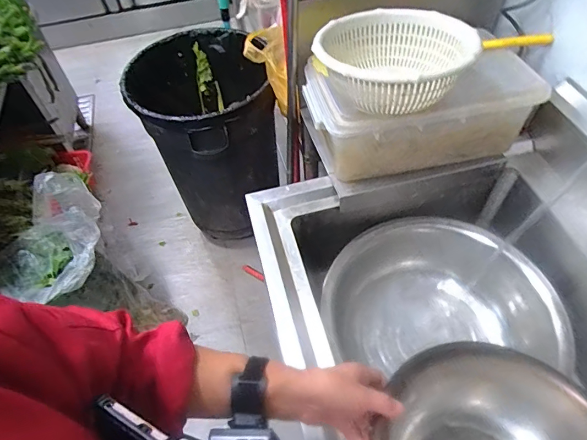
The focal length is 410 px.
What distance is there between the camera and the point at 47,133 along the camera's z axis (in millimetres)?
1505

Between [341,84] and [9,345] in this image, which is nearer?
[9,345]

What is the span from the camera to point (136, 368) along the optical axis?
419mm

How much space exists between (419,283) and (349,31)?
1.945ft

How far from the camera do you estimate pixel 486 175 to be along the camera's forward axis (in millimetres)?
935

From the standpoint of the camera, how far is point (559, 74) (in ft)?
2.90

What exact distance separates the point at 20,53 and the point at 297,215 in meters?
1.04

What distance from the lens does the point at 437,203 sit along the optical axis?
0.98m

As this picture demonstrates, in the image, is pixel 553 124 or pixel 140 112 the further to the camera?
pixel 140 112

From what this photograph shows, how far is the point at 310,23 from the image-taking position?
90.8 centimetres

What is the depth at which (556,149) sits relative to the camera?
960mm

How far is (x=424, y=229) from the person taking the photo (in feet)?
3.20

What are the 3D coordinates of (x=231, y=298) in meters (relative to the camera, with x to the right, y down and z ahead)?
(-0.249, 0.315, 1.663)

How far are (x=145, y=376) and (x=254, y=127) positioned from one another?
1034 mm

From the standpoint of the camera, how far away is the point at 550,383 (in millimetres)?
506

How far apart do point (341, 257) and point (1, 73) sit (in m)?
1.09

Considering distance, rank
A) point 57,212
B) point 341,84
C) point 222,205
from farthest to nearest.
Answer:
point 222,205, point 57,212, point 341,84

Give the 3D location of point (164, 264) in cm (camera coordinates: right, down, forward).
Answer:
(-55.5, 19.4, 178.7)

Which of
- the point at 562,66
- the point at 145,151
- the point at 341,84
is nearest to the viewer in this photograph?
the point at 341,84

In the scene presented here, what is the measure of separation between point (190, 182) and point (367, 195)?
33.03 inches

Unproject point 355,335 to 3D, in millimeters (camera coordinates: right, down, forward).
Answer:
(144, 268, 963)

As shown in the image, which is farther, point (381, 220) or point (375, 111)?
point (381, 220)

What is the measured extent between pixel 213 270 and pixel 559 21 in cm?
139.8
